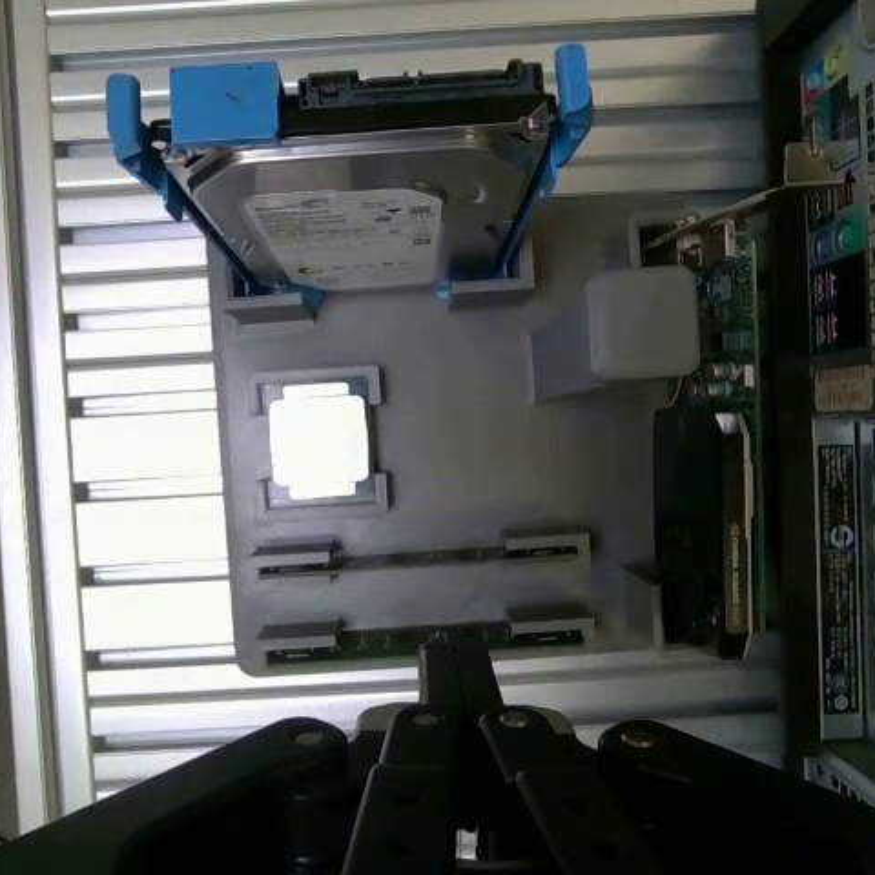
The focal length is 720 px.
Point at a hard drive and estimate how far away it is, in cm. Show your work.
Position in the image: (341, 183)
Edge pixels: (152, 186), (562, 164)
Apparent size = sqrt((562 - 152)^2 + (186 - 164)^2) = 411 px
Actual size: about 11.2 cm
Distance = focal length * actual size / apparent size = 720 * 11.2 / 411 = 19.6 cm
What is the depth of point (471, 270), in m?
0.298
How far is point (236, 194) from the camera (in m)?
0.200
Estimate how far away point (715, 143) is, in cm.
33.0
